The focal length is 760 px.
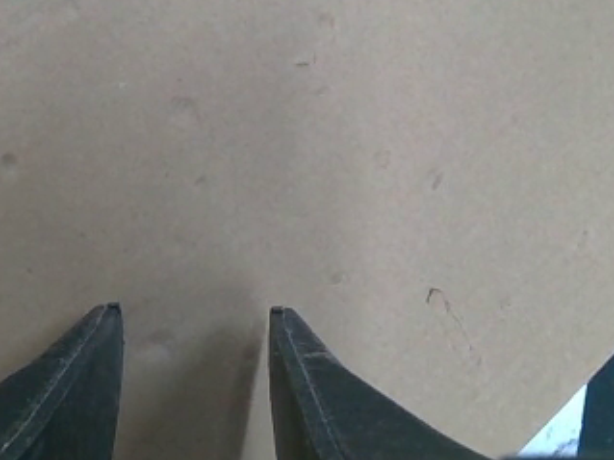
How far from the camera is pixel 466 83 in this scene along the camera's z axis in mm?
180

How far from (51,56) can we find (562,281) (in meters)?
0.128

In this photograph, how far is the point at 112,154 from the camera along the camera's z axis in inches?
5.89

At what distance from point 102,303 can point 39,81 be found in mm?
46

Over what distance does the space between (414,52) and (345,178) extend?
0.034 meters

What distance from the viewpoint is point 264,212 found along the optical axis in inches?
6.35

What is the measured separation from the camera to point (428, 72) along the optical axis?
17.7cm

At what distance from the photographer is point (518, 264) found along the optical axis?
0.183 meters

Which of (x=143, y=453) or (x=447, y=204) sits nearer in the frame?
(x=143, y=453)

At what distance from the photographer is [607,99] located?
194mm

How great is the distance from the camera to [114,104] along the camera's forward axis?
15.0 centimetres

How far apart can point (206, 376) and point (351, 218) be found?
0.047 meters

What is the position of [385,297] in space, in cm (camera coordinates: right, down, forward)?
(1.7, 1.5, 17.1)

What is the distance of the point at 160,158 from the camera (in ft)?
0.503

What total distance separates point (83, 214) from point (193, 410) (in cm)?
4.6

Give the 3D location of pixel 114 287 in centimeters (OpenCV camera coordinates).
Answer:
(-3.9, 1.2, 14.9)

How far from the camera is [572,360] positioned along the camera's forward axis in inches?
7.37

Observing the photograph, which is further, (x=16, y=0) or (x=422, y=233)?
(x=422, y=233)

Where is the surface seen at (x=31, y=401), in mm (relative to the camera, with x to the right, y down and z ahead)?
(-35, 22, 92)

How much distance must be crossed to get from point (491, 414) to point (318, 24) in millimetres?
97

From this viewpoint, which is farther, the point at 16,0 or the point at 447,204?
the point at 447,204
